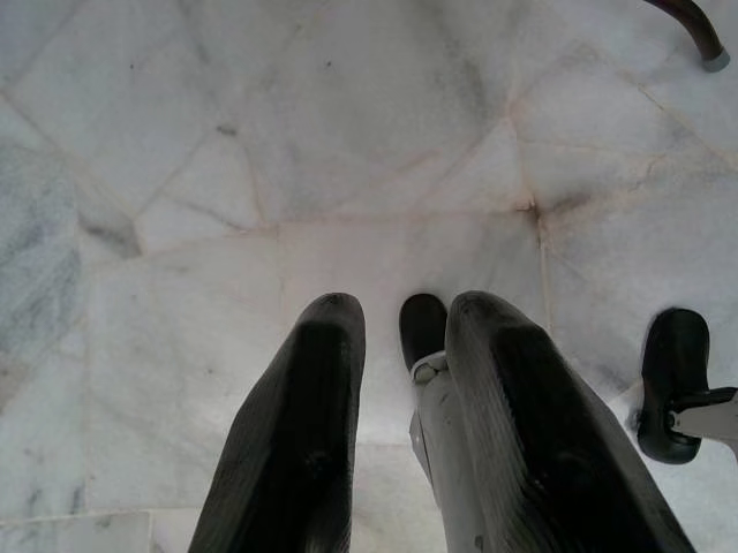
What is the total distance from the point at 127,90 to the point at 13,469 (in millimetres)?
617

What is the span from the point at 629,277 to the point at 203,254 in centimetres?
60.4

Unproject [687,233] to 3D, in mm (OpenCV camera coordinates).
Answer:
(422, -58, 624)

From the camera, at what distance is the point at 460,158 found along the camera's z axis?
2.163 feet

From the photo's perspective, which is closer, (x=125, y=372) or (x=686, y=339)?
(x=686, y=339)

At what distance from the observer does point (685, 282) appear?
2.036 feet

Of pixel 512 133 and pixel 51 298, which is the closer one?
pixel 512 133

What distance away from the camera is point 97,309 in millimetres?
717

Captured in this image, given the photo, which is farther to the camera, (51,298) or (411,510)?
(51,298)

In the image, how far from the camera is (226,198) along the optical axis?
2.287ft

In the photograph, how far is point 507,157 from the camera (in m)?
0.653

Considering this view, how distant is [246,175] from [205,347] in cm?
26.2

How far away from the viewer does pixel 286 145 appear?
2.260 ft

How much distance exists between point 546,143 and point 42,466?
0.893m

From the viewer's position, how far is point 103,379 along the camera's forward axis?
0.711m

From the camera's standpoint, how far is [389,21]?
680 millimetres

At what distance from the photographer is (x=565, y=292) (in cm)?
63.7

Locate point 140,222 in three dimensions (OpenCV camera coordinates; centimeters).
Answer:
(-35.8, -8.2, 71.4)

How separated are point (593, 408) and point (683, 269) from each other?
2.227 ft

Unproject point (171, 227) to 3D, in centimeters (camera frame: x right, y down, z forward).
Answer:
(-30.6, -7.4, 70.7)

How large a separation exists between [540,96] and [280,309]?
0.476m
